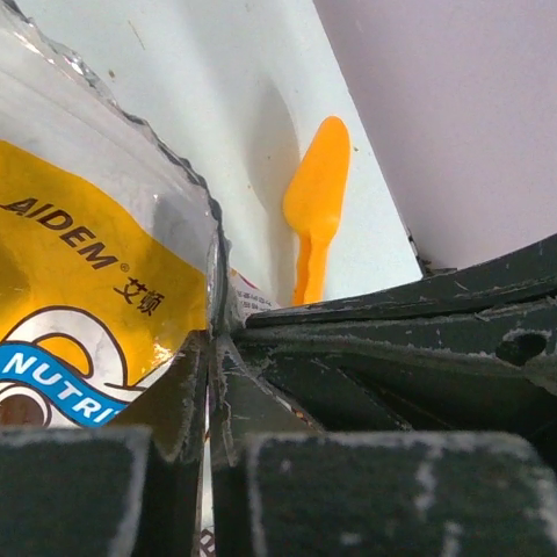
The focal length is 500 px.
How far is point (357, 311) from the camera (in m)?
0.137
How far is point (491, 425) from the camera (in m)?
0.109
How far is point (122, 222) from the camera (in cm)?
12.7
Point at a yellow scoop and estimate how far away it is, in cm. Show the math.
Pixel: (315, 194)
Endpoints: (283, 205), (340, 214)
Size in pixels = sqrt((340 - 283)^2 + (214 - 205)^2) = 58 px
Physical size ≈ 5.3 cm
Depth = focal length * physical size / size in pixels = 500 * 5.3 / 58 = 45.7 cm
